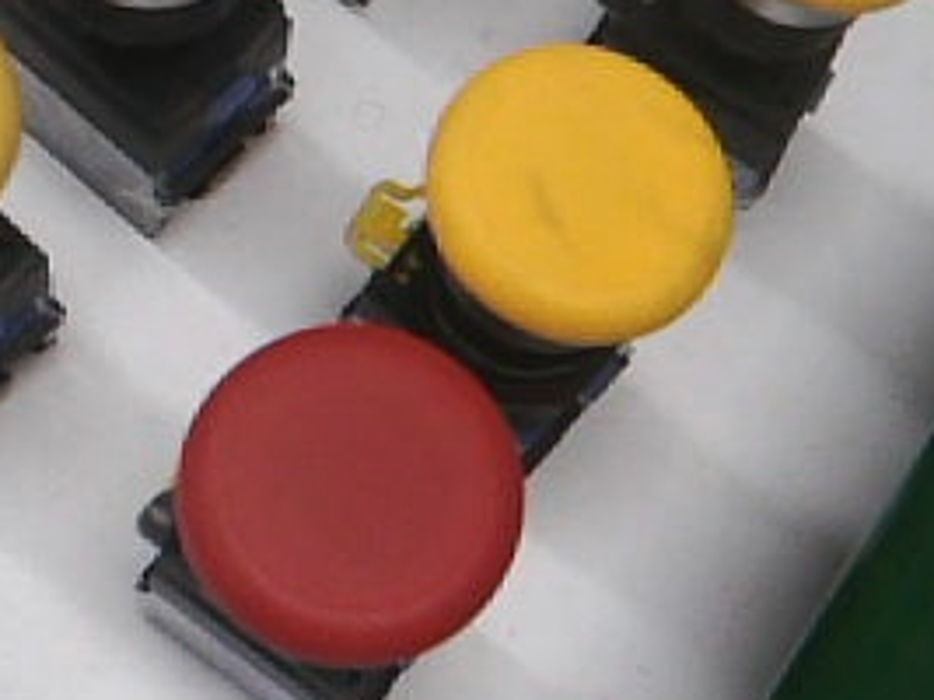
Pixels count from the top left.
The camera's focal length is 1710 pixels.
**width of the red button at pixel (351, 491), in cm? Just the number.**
3.8

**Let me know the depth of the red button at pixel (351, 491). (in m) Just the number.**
0.186

